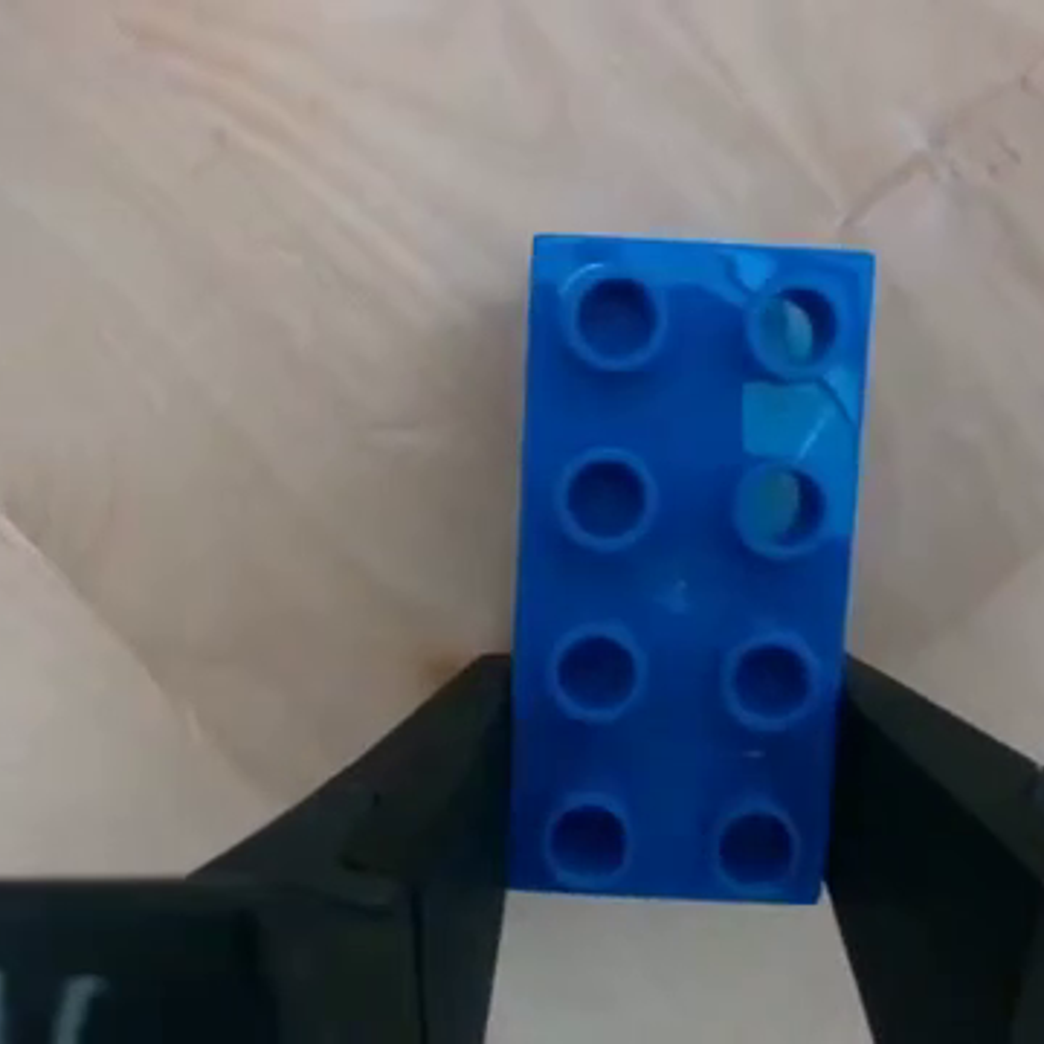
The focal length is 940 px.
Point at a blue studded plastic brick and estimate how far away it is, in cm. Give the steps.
Location: (694, 372)
Edge pixels: (669, 893), (703, 245)
Size in pixels = √((703 - 669)² + (893 - 245)²) = 649 px
Real size ≈ 6.1 cm
Depth = focal length · real size / size in pixels = 940 · 6.1 / 649 = 8.8 cm
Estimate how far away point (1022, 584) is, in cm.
10.7
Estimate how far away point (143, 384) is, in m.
0.100
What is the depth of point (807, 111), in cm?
10.0
